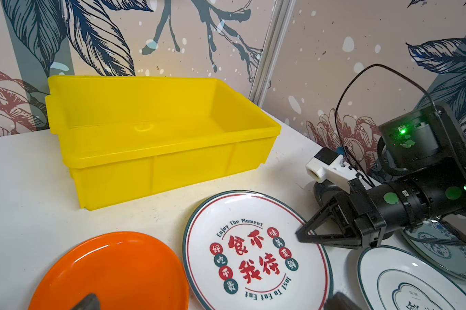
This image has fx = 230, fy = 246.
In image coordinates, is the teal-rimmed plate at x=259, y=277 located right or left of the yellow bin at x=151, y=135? right
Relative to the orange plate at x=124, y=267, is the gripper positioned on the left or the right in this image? right
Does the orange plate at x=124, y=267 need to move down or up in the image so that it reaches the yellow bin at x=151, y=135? up
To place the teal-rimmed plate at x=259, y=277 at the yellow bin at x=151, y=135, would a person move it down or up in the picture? up
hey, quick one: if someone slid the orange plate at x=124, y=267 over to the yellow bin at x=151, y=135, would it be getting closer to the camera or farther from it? farther
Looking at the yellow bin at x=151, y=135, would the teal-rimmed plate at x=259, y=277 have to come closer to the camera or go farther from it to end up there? farther
